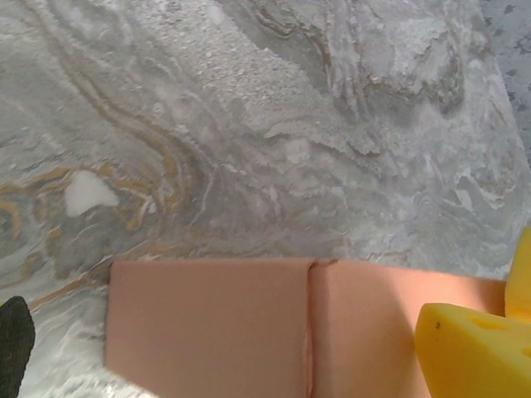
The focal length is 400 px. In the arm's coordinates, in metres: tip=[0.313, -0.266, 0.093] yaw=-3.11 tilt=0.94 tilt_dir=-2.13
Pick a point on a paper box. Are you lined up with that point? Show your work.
Paper box: at (218, 329)
Spot straight below the gripper: (218, 326)
Offset right in the image: about 0.004 m
Offset up in the image: about -0.001 m
Image right, in the arm's axes = (cos(yaw), sin(yaw)) = (cos(-3.11), sin(-3.11)) = (-1.000, -0.032)
Image up, in the arm's axes = (-sin(yaw), cos(yaw)) = (0.032, -1.000)
Move = offset right * image right + offset up * image up = 0.004 * (-1.000, -0.032) + (-0.001) * (0.032, -1.000) = (-0.004, 0.001) m
Goal = tip + move = (0.313, -0.266) + (-0.004, 0.001) = (0.309, -0.265) m
Distance to move = sqrt((-0.004)^2 + 0.001^2) = 0.004 m
Lined up (within 0.02 m)? 0.004 < 0.02, so yes
